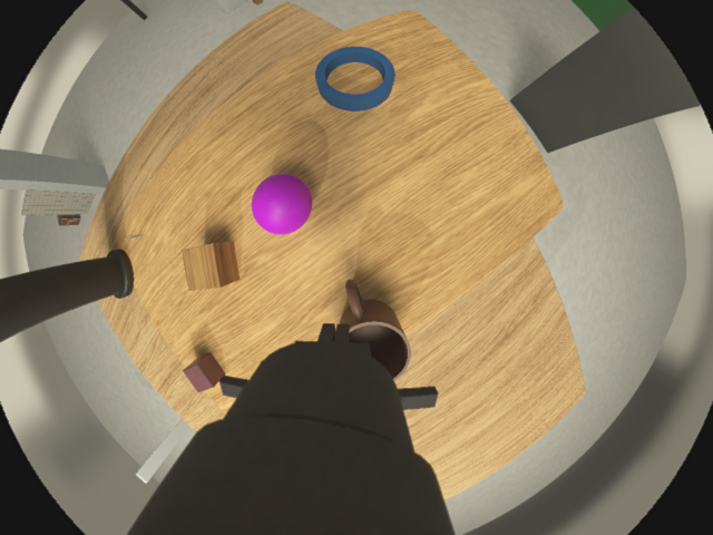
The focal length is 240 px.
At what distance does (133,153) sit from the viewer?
0.837 ft

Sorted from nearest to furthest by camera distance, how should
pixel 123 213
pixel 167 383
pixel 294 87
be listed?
pixel 294 87, pixel 123 213, pixel 167 383

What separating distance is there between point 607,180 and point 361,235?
7.165ft

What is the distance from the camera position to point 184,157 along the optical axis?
261 millimetres

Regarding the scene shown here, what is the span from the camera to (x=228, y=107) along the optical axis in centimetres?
25.1

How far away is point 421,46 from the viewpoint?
0.236 meters

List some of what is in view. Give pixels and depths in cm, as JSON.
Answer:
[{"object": "ball", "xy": [281, 204], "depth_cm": 21.0}, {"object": "cube", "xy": [211, 265], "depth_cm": 23.2}, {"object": "mug", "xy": [378, 336], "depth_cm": 29.2}]

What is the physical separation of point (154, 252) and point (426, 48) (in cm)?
52.7

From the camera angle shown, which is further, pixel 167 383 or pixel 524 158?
pixel 167 383

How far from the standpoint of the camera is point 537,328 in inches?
11.75

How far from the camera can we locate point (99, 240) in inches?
10.90

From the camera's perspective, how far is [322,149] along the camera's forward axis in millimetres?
263

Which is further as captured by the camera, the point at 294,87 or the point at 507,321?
the point at 507,321

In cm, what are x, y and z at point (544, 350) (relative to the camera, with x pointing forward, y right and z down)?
(30.5, 32.8, 14.5)

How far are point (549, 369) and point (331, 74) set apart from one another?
0.608m

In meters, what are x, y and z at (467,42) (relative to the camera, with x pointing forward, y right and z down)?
(0.894, 0.701, -1.421)

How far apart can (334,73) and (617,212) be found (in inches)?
90.61

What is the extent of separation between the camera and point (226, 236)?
278mm
